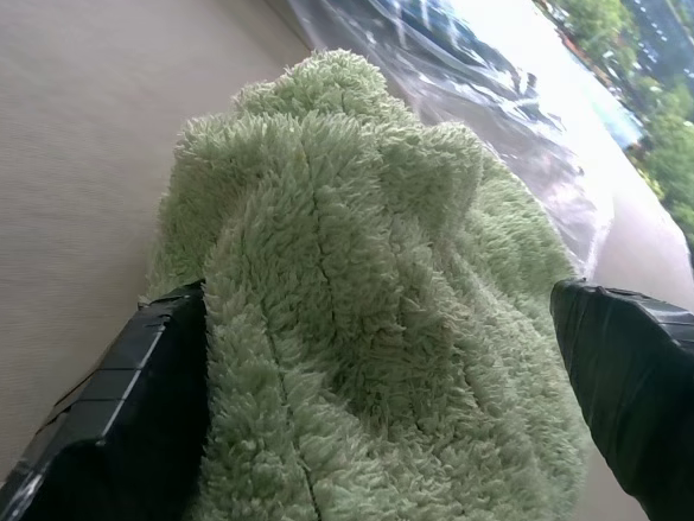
deeper object, the spot at pixel (280, 224) vs the spot at pixel (127, 51) - the spot at pixel (127, 51)
closer to viewer the spot at pixel (110, 211) vs the pale green towel seen at (376, 313) - the pale green towel seen at (376, 313)
shallower of the spot at pixel (211, 249) and the spot at pixel (144, 46) - the spot at pixel (211, 249)
Euclidean distance the pale green towel seen at (376, 313) to the spot at pixel (144, 46) - 11.6cm
Euclidean distance the spot at pixel (110, 211) to the spot at pixel (280, 224) - 5.2cm
